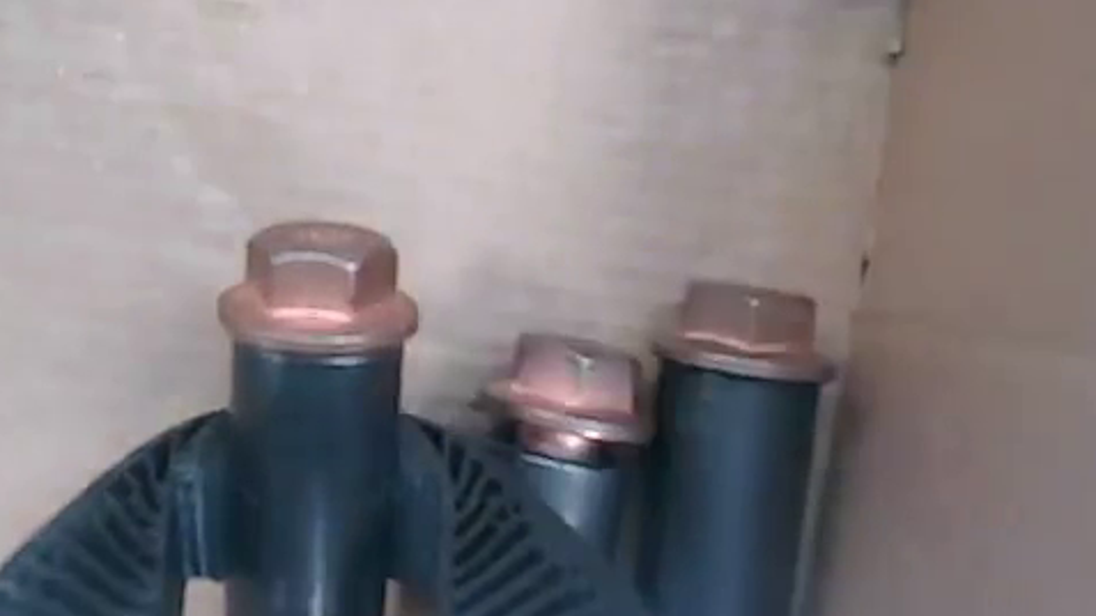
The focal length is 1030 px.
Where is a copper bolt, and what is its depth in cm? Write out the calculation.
Pixel: (736, 329)
Endpoints: (744, 373), (757, 289)
Span in the image = √((757 - 744)² + (373 - 289)²) = 85 px
True span ≈ 1.1 cm
Distance = focal length · true span / span in the image = 1030 · 1.1 / 85 = 13.3 cm
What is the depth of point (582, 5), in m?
0.144
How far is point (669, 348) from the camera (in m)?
0.130
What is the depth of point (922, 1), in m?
0.141
